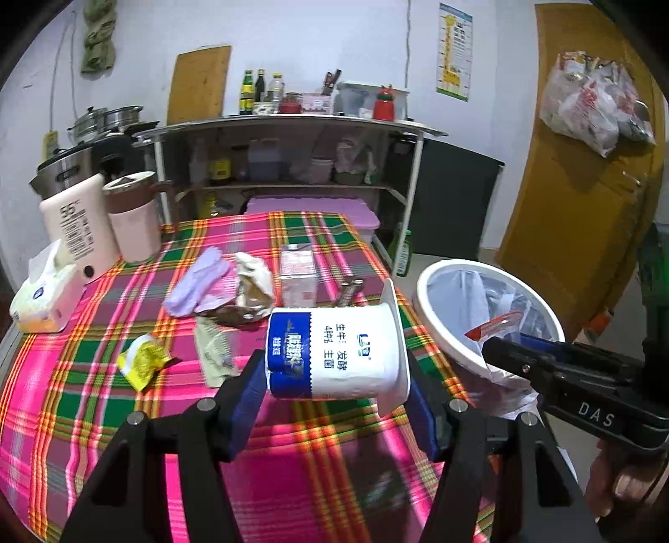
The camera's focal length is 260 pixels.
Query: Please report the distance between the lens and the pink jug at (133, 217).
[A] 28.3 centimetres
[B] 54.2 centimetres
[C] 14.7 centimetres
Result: [A] 28.3 centimetres
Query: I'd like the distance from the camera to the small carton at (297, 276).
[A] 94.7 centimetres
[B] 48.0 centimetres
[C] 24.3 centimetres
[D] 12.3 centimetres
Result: [C] 24.3 centimetres
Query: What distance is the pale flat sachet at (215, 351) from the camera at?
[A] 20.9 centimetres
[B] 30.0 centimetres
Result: [A] 20.9 centimetres
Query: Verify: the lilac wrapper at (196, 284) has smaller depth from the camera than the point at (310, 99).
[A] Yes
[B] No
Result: [A] Yes
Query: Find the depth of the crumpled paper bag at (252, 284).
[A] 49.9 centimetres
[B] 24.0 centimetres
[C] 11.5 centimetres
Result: [B] 24.0 centimetres
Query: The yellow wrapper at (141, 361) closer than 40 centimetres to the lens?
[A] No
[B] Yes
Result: [B] Yes
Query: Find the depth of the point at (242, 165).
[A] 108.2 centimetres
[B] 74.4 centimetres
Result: [A] 108.2 centimetres
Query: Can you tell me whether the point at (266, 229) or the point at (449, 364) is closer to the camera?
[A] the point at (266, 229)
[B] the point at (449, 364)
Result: [B] the point at (449, 364)
